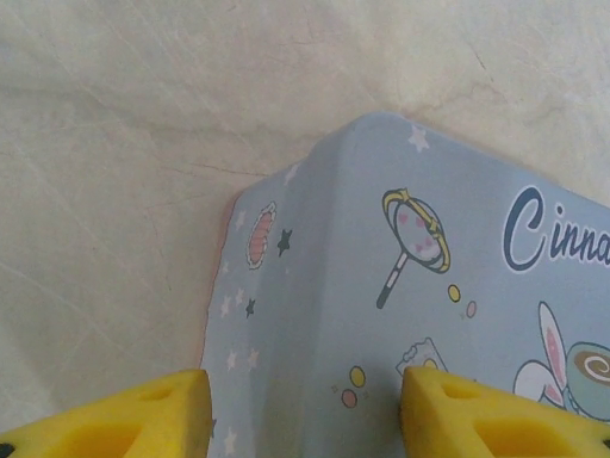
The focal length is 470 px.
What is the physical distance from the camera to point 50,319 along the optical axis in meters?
0.129

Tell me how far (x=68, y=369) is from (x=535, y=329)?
0.416 ft

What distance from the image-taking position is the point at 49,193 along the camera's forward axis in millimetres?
133

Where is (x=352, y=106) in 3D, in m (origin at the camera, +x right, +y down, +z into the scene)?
(0.019, -0.050, 0.191)

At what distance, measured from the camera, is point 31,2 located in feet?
0.446

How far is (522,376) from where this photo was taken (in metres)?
0.118

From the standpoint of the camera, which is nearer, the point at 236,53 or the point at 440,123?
the point at 236,53

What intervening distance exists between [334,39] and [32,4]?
0.357 feet

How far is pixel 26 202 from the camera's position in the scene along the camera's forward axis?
12.9 centimetres

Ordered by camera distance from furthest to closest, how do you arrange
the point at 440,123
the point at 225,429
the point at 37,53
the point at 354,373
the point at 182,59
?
the point at 440,123, the point at 182,59, the point at 37,53, the point at 225,429, the point at 354,373

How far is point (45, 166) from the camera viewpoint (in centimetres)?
13.3

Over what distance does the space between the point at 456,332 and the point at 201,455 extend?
60 millimetres

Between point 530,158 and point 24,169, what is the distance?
23.0 centimetres

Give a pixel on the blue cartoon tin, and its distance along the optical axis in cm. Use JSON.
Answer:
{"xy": [486, 326], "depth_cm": 11.2}

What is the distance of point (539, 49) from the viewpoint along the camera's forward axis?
0.861ft

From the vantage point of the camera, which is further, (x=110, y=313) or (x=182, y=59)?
(x=182, y=59)

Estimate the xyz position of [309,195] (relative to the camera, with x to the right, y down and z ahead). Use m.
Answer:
(0.001, -0.008, 0.108)

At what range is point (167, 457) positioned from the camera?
66 mm
